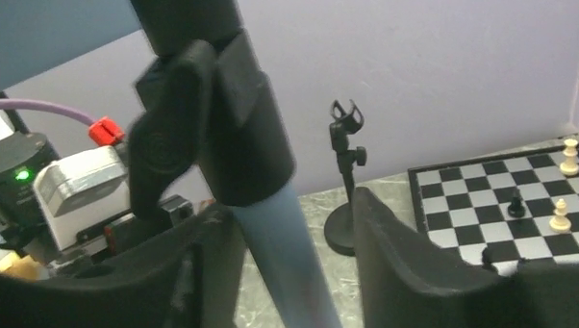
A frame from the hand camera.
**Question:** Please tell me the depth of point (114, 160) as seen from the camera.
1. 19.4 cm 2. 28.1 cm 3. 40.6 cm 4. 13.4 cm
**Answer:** 2. 28.1 cm

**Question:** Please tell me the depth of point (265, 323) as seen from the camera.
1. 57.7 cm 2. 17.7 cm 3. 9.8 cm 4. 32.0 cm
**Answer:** 1. 57.7 cm

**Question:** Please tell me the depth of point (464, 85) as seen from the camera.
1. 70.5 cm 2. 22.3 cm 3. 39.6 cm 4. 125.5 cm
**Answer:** 1. 70.5 cm

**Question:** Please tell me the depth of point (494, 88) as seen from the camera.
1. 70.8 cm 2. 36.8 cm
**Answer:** 1. 70.8 cm

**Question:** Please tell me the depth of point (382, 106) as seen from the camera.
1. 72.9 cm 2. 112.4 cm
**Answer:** 1. 72.9 cm

